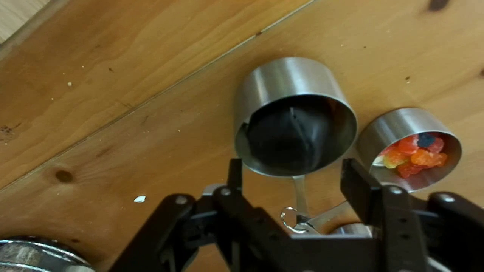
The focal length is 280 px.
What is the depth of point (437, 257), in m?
0.112
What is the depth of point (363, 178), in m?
0.137
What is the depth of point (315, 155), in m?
0.202
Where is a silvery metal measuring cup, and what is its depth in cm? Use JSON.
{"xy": [291, 77], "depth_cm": 18.1}
